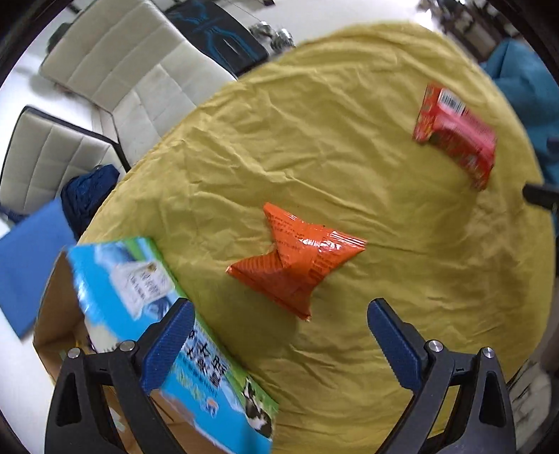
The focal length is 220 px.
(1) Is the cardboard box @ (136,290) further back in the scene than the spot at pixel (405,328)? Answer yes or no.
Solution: yes
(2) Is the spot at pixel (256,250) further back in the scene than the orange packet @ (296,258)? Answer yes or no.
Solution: yes
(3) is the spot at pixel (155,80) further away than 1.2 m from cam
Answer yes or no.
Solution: no
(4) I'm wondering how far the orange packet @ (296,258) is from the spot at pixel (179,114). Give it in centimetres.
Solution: 56.4 cm
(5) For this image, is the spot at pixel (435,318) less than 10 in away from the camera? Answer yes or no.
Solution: yes
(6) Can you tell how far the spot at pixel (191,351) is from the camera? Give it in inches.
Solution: 6.1 in
